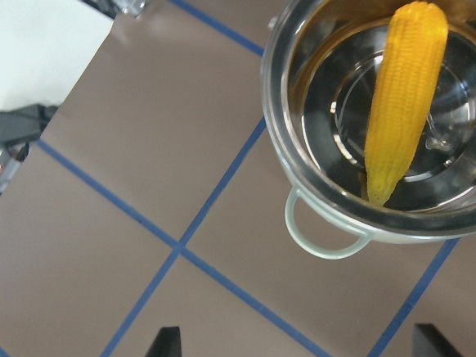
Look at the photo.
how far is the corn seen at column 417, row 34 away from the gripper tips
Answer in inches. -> 10.8
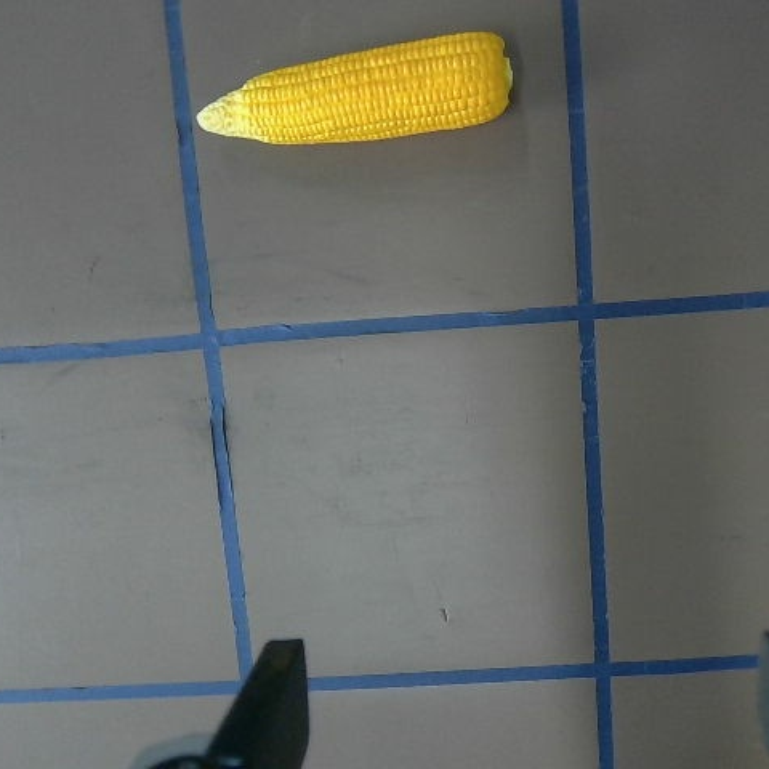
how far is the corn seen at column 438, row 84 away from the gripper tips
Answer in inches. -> 13.1
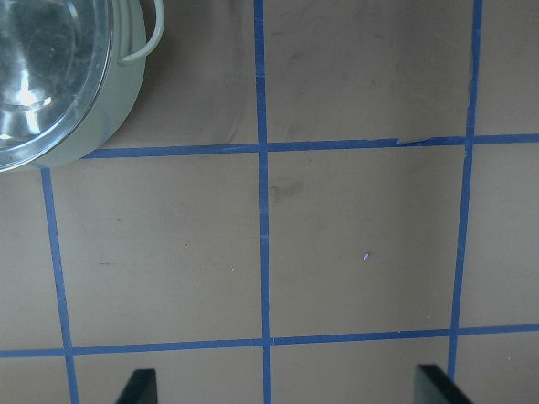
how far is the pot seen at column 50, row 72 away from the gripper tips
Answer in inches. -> 12.9
